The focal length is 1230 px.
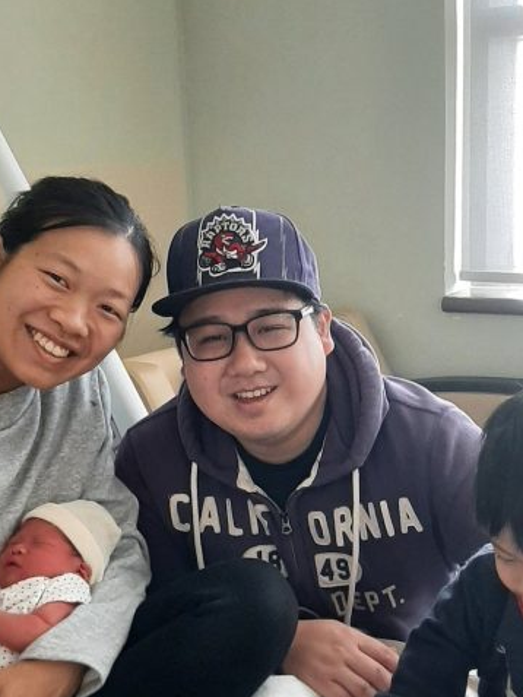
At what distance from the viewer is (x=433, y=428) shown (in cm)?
153

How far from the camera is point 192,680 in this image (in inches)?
52.2

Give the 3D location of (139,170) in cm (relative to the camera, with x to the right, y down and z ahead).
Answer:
(-29, -42, 296)

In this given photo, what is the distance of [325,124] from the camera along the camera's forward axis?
2.88m

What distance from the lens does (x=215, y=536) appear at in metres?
1.57

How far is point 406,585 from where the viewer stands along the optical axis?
155 centimetres

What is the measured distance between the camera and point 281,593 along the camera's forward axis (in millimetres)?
1382

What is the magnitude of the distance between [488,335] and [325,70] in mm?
720

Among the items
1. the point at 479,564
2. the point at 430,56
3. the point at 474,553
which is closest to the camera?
the point at 479,564

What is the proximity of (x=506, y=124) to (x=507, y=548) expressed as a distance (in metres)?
1.65

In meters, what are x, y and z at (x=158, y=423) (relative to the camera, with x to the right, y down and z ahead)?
(-0.14, 0.10, 1.62)

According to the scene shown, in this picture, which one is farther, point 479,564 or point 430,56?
point 430,56

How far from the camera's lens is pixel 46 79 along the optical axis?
2.68 m

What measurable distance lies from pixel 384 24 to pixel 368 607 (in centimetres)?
158

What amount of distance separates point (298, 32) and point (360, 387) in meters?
1.55

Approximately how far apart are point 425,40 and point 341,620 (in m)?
1.53

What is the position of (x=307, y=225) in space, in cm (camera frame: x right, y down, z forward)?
(11, -29, 295)

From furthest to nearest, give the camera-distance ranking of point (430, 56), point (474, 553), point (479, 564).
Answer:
point (430, 56) > point (474, 553) > point (479, 564)

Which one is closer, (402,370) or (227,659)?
(227,659)

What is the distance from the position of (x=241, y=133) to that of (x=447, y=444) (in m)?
1.64

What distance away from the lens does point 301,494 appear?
152 cm

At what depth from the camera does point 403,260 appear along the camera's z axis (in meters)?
2.81
